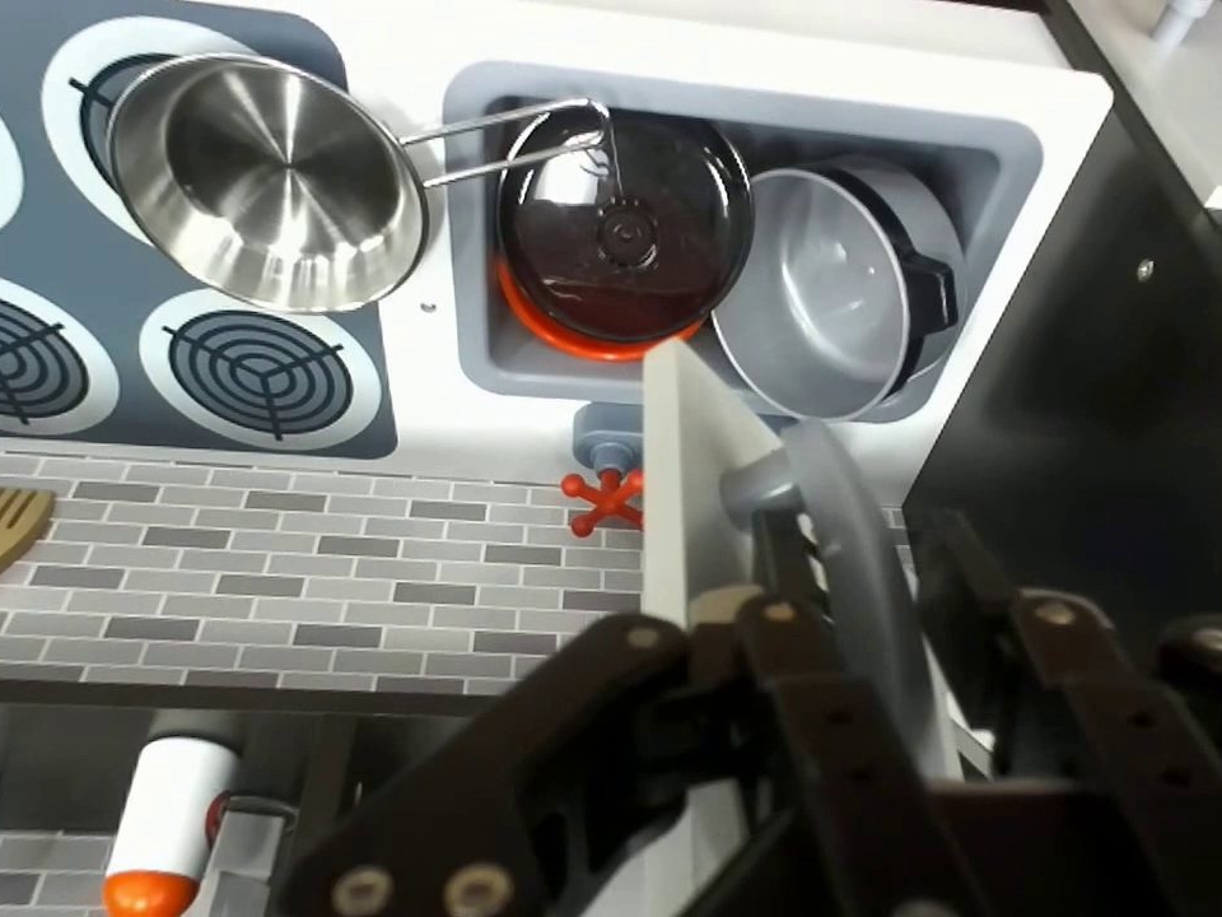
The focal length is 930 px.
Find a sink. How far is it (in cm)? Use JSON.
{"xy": [1004, 167], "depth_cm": 40.7}
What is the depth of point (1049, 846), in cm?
8.8
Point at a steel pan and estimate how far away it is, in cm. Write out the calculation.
Location: (267, 186)
Endpoints: (335, 310), (361, 108)
Size in pixels = √((361 - 335)² + (310 - 108)²) = 204 px
Real size ≈ 8.8 cm
Distance from the camera = focal length × real size / size in pixels = 930 × 8.8 / 204 = 40.1 cm
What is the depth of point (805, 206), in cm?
46.5
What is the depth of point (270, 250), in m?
0.41
